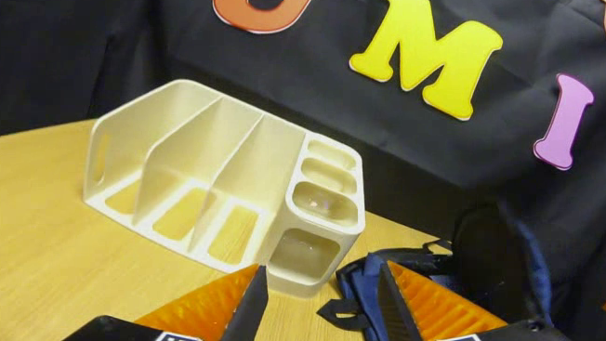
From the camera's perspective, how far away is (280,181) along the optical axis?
19.45 inches

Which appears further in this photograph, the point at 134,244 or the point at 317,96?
the point at 317,96

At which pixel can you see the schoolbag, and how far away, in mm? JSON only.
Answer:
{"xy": [365, 291], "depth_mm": 357}

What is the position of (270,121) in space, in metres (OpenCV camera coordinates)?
(-0.052, -0.089, 0.465)

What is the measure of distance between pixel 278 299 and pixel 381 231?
372mm

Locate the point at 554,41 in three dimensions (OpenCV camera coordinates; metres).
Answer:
(0.702, -0.397, 0.520)

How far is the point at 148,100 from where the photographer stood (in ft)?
1.25

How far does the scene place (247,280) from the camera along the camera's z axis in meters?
0.13

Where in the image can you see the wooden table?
(12, 244)

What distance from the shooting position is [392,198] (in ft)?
2.38

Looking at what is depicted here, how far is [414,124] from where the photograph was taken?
0.68m

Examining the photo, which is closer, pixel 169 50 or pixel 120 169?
pixel 120 169

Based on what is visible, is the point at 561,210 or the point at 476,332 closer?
the point at 476,332

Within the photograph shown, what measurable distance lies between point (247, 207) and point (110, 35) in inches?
28.90

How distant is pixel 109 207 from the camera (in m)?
0.32

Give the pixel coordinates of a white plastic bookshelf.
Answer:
[216,188]

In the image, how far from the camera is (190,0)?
0.64 metres

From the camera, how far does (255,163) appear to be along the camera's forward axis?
1.604ft

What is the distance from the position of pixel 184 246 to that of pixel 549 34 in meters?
1.00

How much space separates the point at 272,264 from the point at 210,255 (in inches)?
3.27
